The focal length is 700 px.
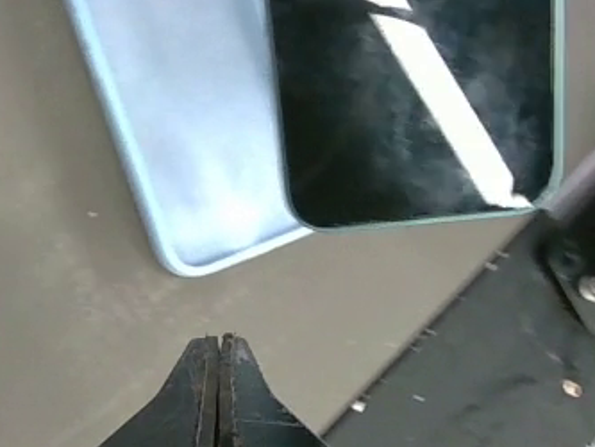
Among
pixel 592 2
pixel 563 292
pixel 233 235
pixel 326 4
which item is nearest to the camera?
pixel 326 4

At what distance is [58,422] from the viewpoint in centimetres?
23.9

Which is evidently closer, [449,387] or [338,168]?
[338,168]

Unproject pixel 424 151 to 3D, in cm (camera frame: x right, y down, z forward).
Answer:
(3.1, -1.8, 18.2)

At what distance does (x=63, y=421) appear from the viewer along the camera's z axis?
24.0 centimetres

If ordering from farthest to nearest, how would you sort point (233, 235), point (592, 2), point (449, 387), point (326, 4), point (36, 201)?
point (592, 2), point (449, 387), point (233, 235), point (36, 201), point (326, 4)

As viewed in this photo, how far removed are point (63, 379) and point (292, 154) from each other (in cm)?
12.6

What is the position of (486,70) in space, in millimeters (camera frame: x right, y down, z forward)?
(45, -37, 178)

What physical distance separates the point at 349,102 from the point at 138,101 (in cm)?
11.7

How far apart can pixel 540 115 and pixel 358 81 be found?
0.045 meters

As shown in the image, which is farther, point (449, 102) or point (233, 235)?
point (233, 235)

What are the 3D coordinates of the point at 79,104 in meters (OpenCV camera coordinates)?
(-0.081, -0.044, 0.256)

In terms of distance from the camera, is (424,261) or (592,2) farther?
(592,2)

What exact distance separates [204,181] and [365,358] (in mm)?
107

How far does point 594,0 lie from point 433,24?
11.27 inches

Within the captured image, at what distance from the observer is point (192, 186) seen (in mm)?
275

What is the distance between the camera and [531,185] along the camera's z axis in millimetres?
185

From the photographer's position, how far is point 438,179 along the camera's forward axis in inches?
7.21

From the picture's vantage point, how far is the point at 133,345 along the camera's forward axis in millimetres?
257

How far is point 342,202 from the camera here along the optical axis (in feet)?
0.603

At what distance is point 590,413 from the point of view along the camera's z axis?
0.378 metres

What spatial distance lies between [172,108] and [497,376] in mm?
202

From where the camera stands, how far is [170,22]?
0.911 feet
